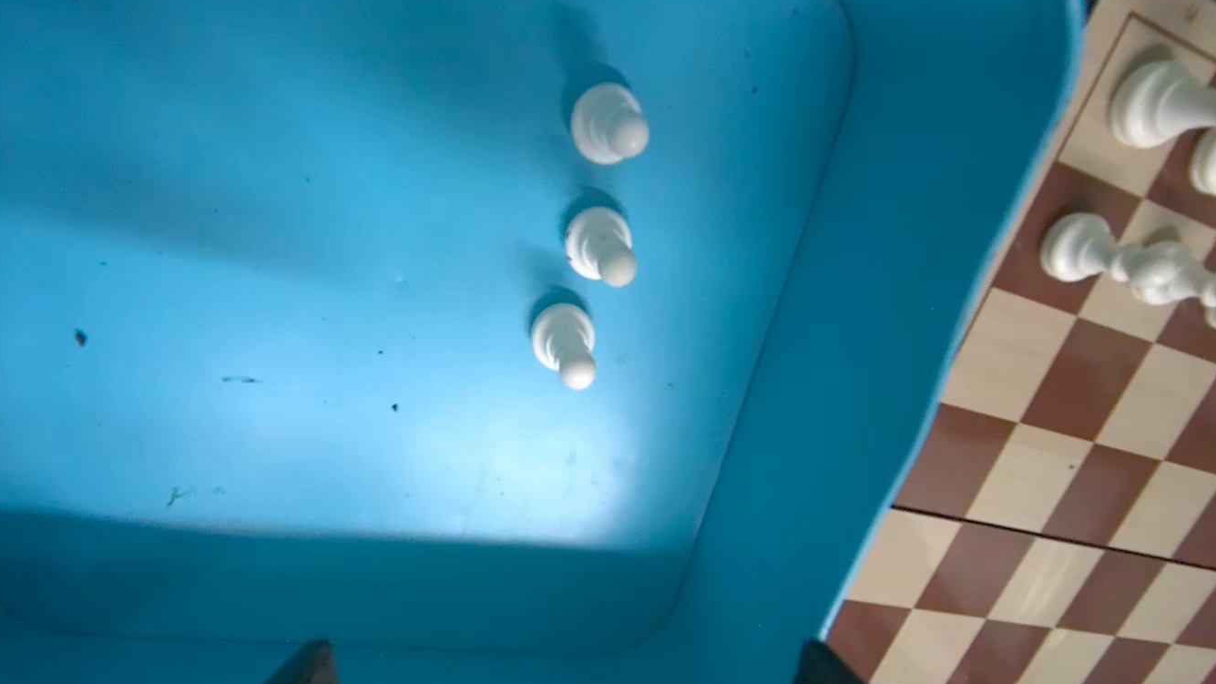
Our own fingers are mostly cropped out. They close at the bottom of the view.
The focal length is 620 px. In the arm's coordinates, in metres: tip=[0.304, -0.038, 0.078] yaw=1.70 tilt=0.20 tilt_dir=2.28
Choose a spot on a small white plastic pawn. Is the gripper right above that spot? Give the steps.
Small white plastic pawn: pixel (561, 334)
Where the gripper would land: (511, 427)
Offset right in the image ~ 0.012 m
Offset up in the image ~ 0.027 m
Image right, in the arm's axes = (cos(yaw), sin(yaw)) = (cos(1.70), sin(1.70)) = (-0.129, 0.992)
Image up, in the arm's axes = (-sin(yaw), cos(yaw)) = (-0.992, -0.129)
Move = offset right * image right + offset up * image up = 0.012 * (-0.129, 0.992) + 0.027 * (-0.992, -0.129) = (-0.028, 0.008) m
Goal = tip + move = (0.304, -0.038) + (-0.028, 0.008) = (0.276, -0.030) m
Length of the move = sqrt((-0.028)**2 + 0.008**2) = 0.029 m
Lined up (within 0.02 m)? 0.029 >= 0.02, so no
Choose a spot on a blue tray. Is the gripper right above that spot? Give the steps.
Blue tray: pixel (154, 42)
Where the gripper would land: (511, 427)
Offset right in the image ~ -0.065 m
Offset up in the image ~ 0.086 m
Image right, in the arm's axes = (cos(yaw), sin(yaw)) = (cos(1.70), sin(1.70)) = (-0.129, 0.992)
Image up, in the arm's axes = (-sin(yaw), cos(yaw)) = (-0.992, -0.129)
Move = offset right * image right + offset up * image up = -0.065 * (-0.129, 0.992) + 0.086 * (-0.992, -0.129) = (-0.077, -0.076) m
Goal = tip + move = (0.304, -0.038) + (-0.077, -0.076) = (0.227, -0.114) m
Length of the move = sqrt((-0.077)**2 + (-0.076)**2) = 0.108 m
Lined up (within 0.02 m)? 0.108 >= 0.02, so no
